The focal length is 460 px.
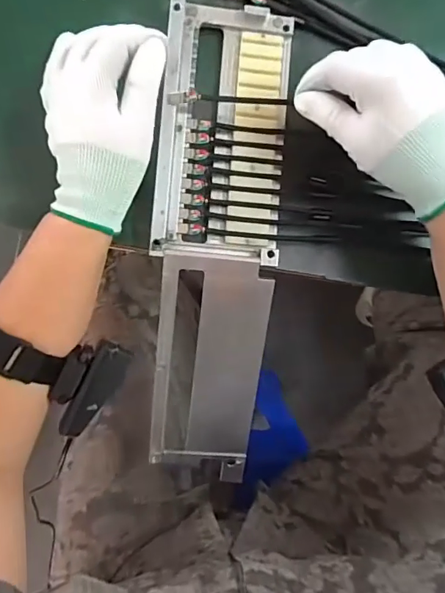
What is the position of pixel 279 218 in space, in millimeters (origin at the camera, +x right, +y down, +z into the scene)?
(45, -62, 365)

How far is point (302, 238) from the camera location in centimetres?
36.8

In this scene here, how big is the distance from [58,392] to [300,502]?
0.30 metres

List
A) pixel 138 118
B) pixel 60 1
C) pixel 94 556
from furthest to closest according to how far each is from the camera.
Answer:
pixel 94 556
pixel 60 1
pixel 138 118

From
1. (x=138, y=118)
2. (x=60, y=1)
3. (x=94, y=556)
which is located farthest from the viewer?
(x=94, y=556)

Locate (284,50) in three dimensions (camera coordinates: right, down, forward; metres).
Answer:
(0.050, -0.198, 0.367)

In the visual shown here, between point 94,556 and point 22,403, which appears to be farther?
point 94,556

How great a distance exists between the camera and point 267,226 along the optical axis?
1.197 feet

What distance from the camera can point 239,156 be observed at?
1.188ft

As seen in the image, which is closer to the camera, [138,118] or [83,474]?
[138,118]

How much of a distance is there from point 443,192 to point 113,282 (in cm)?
35.7

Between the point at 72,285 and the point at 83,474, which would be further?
the point at 83,474

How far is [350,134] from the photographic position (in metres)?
0.32

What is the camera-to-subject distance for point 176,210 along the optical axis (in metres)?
0.35

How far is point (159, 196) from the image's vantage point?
0.35m

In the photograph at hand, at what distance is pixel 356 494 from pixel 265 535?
9.6 cm

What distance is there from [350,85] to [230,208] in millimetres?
121

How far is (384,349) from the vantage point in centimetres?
51.7

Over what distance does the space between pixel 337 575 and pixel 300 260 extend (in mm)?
241

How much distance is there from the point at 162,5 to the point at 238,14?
62mm

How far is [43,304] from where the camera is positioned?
306mm

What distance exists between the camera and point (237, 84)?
36.3 cm

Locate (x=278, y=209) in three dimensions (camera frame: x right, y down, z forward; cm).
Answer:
(4.5, -6.9, 36.5)
